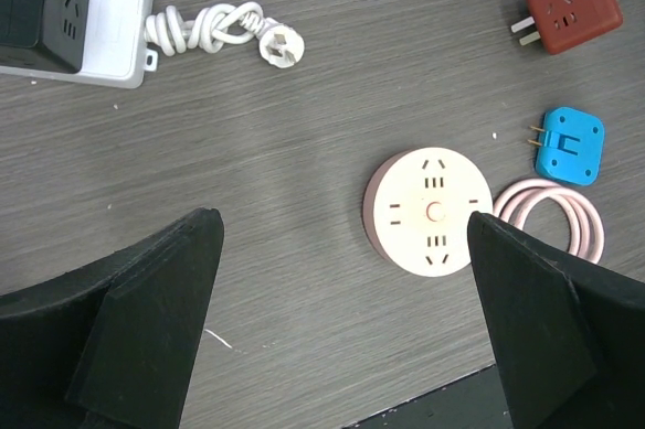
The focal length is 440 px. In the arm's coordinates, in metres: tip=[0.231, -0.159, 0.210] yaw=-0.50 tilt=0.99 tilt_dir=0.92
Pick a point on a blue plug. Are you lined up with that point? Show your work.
Blue plug: pixel (570, 141)
Spot straight below the gripper: (292, 213)
Error right in the image ≈ 0.241 m
Error up in the image ≈ 0.062 m
Image right, in the arm's axes = (cos(yaw), sin(yaw)) = (cos(-0.50), sin(-0.50)) = (0.878, -0.479)
Image up, in the arm's axes = (-sin(yaw), cos(yaw)) = (0.479, 0.878)
Move = error right * image right + error up * image up = 0.241 * (0.878, -0.479) + 0.062 * (0.479, 0.878) = (0.241, -0.061) m
New position = tip + move = (0.231, -0.159) + (0.241, -0.061) = (0.472, -0.220) m
Length of the move = sqrt(0.241^2 + (-0.061)^2) = 0.249 m
Lined up (within 0.02 m)? 0.249 >= 0.02, so no
